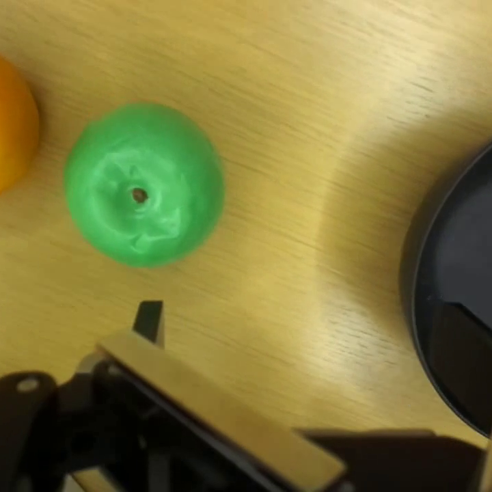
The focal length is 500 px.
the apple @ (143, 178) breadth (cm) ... 7
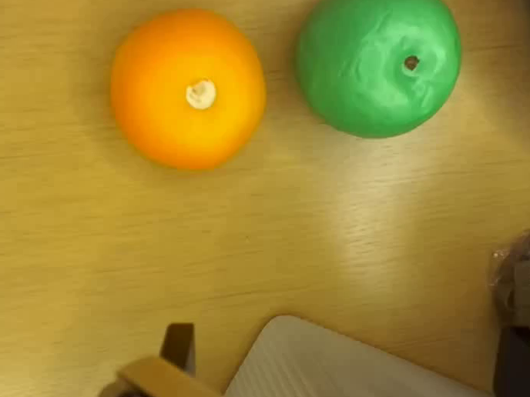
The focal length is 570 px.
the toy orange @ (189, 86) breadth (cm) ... 7
